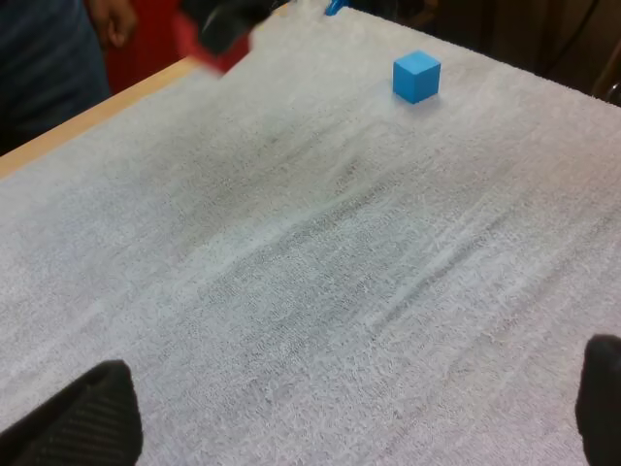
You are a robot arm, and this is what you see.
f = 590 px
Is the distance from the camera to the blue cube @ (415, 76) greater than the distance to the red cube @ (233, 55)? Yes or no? yes
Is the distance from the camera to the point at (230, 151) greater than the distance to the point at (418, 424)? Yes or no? yes
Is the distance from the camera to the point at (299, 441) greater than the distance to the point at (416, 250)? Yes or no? no
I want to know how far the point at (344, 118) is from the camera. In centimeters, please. 69.4
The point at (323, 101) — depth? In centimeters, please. 72.3
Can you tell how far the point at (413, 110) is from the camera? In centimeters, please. 69.7
